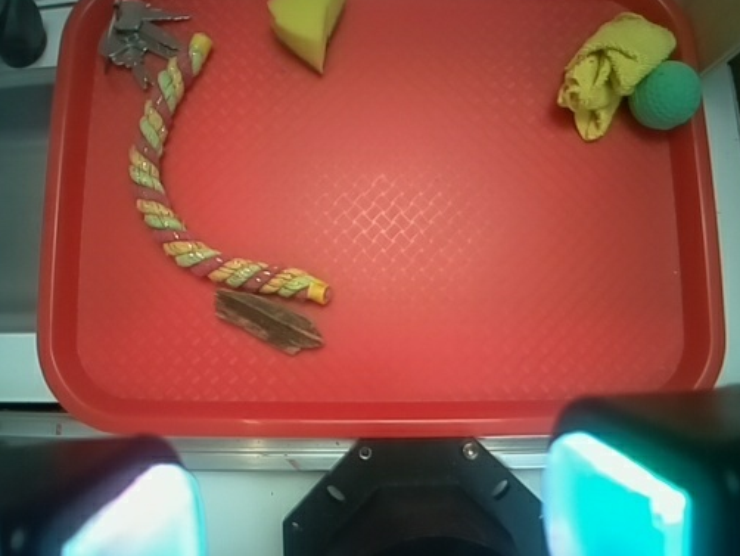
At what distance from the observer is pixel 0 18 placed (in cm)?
27.5

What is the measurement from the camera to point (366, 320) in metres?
0.278

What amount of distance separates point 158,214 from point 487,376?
209 mm

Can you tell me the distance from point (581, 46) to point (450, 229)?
146mm

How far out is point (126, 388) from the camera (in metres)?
0.276

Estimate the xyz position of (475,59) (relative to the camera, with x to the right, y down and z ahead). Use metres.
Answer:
(0.065, -0.135, 0.299)

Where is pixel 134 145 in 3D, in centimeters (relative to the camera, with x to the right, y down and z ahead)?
(-13.8, -7.8, 28.3)

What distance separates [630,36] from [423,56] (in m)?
0.118

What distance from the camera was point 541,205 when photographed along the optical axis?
0.286 meters

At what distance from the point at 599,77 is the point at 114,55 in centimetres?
29.2

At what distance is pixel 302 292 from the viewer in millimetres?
270

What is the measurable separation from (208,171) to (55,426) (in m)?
0.177

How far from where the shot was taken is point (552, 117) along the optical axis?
0.965 feet

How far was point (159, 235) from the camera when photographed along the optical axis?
0.909ft

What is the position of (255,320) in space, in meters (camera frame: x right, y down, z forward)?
(-0.065, 0.024, 0.275)

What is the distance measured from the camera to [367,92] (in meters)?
0.297

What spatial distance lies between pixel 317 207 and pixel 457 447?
0.156 m

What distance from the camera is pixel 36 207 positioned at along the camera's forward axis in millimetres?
299
